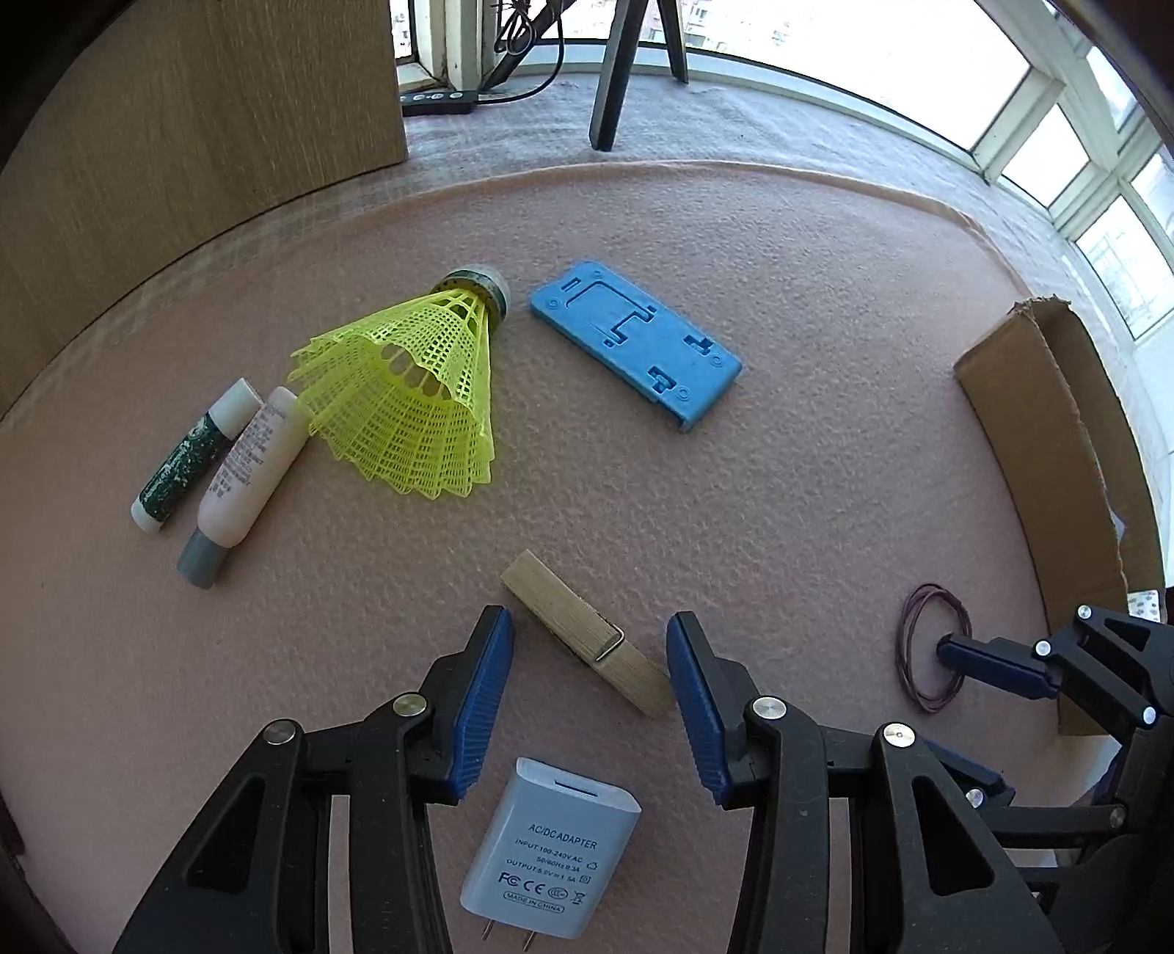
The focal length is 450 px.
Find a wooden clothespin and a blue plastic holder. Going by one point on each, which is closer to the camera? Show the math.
Wooden clothespin: at (587, 643), depth ≈ 11.5 cm
Blue plastic holder: at (634, 340), depth ≈ 15.3 cm
Comparison: 11.5 < 15.3
Answer: wooden clothespin
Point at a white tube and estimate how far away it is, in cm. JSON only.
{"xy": [245, 478], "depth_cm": 11.0}
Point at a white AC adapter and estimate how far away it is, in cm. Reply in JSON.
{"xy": [551, 851], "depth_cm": 8.8}
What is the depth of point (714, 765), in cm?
6.7
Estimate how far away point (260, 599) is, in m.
0.12
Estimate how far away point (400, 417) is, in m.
0.14
